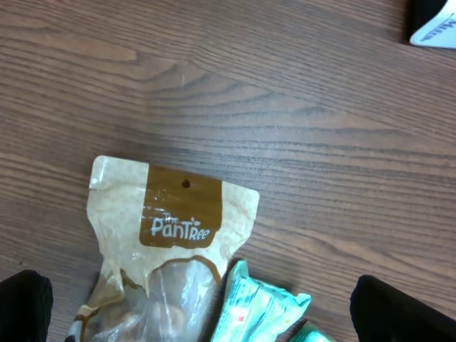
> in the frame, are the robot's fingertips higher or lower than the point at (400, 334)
The robot's fingertips are higher in the frame.
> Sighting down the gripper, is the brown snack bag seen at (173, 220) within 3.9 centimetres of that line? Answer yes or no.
No
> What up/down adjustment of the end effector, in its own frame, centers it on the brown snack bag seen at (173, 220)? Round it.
For the arm to point straight at the brown snack bag seen at (173, 220), its up/down shift in the gripper frame is 7 centimetres down.
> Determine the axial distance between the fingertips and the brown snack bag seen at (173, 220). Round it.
The brown snack bag seen at (173, 220) is 14 centimetres ahead.
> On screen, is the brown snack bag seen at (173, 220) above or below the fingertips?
The brown snack bag seen at (173, 220) appears above the fingertips in the photo.
